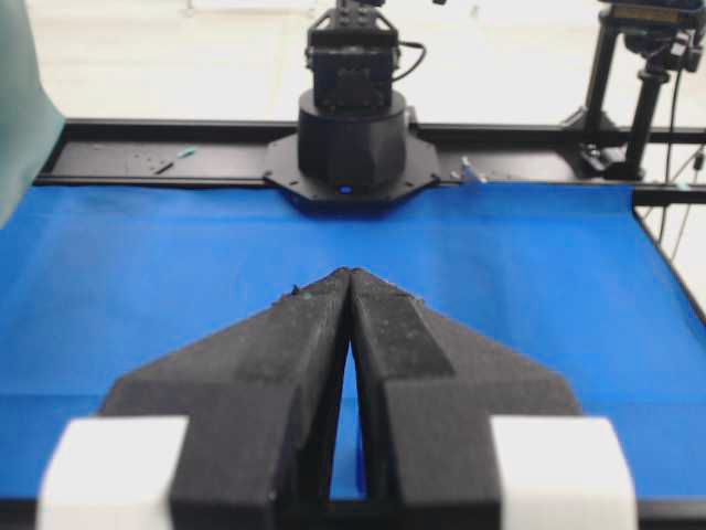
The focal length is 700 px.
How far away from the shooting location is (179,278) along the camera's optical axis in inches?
26.26

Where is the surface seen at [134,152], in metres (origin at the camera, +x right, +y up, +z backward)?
(-0.268, 0.139, -0.909)

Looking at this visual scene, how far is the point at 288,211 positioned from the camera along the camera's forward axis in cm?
76.5

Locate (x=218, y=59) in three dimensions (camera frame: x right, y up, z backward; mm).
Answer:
(-466, 769, -2681)

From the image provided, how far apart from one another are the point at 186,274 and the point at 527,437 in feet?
2.018

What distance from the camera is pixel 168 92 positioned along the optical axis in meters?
2.389

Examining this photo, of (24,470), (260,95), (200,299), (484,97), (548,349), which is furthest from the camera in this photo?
(260,95)

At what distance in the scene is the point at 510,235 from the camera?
0.735 meters

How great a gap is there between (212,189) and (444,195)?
261 mm

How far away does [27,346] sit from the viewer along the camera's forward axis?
0.585 metres

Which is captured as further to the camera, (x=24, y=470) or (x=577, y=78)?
(x=577, y=78)

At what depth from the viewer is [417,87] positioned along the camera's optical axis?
2.202m

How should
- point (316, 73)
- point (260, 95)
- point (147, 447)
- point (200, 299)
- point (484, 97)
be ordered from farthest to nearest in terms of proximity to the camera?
point (260, 95) → point (484, 97) → point (316, 73) → point (200, 299) → point (147, 447)

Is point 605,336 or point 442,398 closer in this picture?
point 442,398

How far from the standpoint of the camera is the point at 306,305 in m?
0.130

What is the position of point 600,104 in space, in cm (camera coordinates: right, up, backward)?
(33.7, 20.2, -90.8)

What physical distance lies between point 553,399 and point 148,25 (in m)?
3.270

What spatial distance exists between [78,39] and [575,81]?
197.6 cm

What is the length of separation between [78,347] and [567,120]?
2.233ft

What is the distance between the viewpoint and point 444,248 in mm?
713

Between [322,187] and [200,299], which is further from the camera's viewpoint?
[322,187]

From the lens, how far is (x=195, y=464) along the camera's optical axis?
80 mm

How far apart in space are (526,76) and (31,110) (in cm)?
180.2
